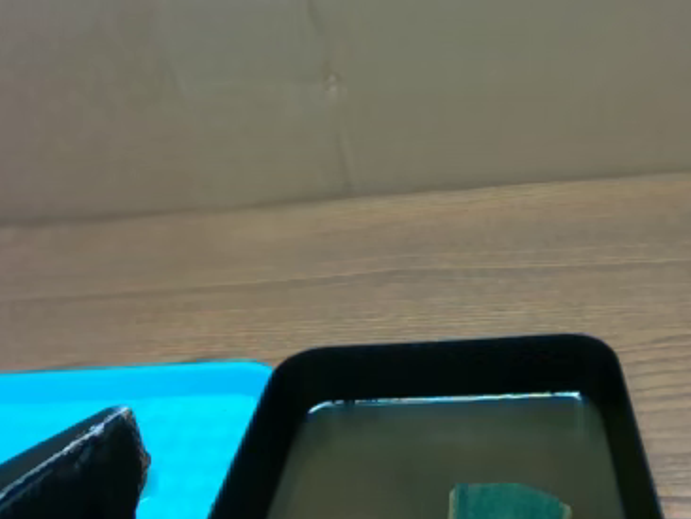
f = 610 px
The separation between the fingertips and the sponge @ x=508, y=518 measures 180 mm.
